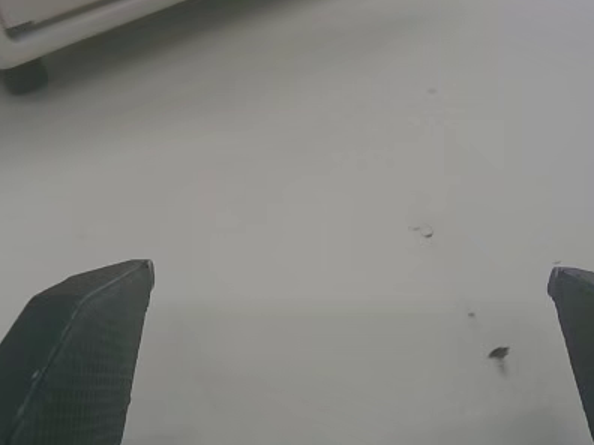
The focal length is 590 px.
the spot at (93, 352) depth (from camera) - 7.6 cm
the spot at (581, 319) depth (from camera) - 9.1 cm
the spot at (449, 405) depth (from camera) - 11.2 cm
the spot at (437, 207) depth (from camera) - 15.6 cm
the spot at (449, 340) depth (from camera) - 12.3 cm
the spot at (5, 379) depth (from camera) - 6.3 cm
